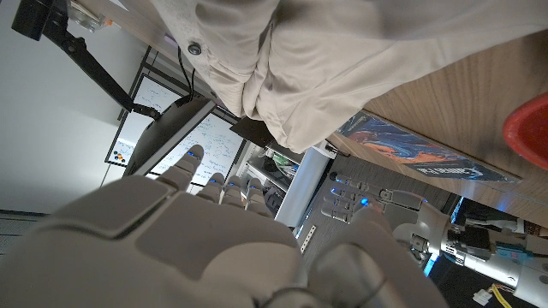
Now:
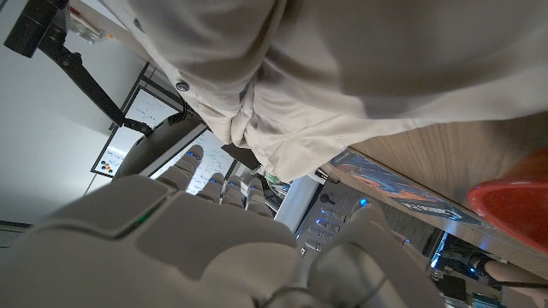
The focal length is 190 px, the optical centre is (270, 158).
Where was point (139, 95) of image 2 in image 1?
[144, 83]
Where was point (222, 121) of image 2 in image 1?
[234, 88]
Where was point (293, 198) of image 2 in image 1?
[302, 177]
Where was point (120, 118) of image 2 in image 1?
[128, 103]
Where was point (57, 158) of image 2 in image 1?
[72, 151]
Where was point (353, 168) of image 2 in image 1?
[366, 136]
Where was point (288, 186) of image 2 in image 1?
[297, 165]
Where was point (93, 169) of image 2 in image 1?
[107, 160]
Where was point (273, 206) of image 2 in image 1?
[282, 187]
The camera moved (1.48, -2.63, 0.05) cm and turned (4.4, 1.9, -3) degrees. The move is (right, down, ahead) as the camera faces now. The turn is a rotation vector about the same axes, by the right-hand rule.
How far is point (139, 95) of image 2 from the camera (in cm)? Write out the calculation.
Match in image 1: (144, 83)
Lens distortion: small, but non-square pixels can throw off triangulation
Estimated depth ≈ 165.4 cm
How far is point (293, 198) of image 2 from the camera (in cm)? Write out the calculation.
Match in image 1: (302, 177)
Lens distortion: small
Without the rotation = (302, 177) rotated by (-4.4, -1.9, 3) degrees = (294, 193)
Parallax in y = 193 − 198 = -5 px, too small to triangulate
Estimated depth ≈ 192.5 cm
